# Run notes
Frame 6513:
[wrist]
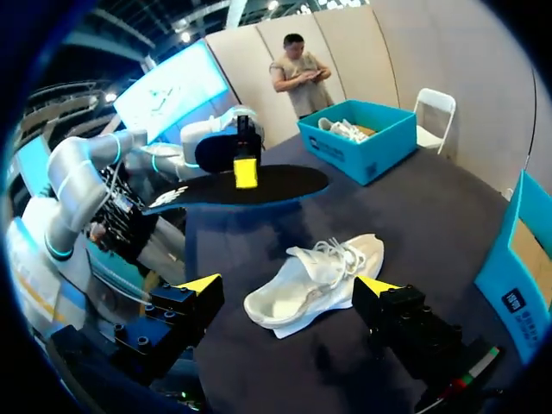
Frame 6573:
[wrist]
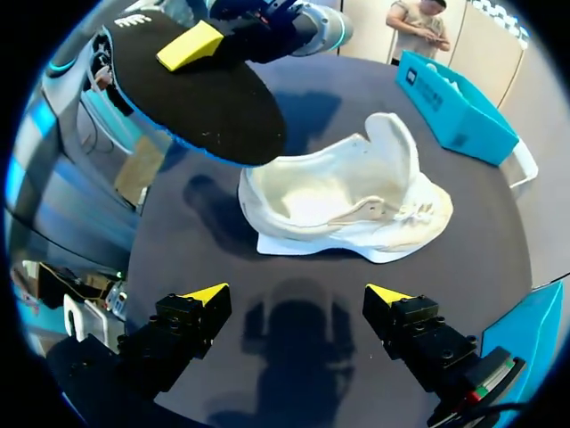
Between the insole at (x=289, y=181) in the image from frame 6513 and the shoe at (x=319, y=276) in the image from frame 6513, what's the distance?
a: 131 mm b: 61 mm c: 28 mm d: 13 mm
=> a
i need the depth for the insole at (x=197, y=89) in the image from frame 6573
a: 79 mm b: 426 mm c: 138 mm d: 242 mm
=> a
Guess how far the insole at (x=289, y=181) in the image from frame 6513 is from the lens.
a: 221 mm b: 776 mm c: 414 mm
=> a
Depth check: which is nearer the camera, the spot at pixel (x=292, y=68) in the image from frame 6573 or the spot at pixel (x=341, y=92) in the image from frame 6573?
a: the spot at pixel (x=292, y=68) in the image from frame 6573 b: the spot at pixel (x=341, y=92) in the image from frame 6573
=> b
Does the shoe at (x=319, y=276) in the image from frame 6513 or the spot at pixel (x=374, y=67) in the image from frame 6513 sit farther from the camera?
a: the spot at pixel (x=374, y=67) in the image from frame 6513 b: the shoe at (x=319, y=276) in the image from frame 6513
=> a
